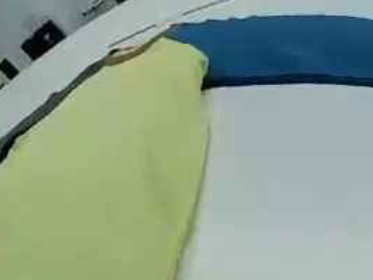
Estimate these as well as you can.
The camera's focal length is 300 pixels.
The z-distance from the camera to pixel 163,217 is 15.8 centimetres.
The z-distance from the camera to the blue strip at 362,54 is 19.6 centimetres.
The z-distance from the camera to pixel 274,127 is 17.9 centimetres.
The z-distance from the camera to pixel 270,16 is 31.8 centimetres.
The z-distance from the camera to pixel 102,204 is 19.2 centimetres.
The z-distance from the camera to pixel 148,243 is 14.8 centimetres.
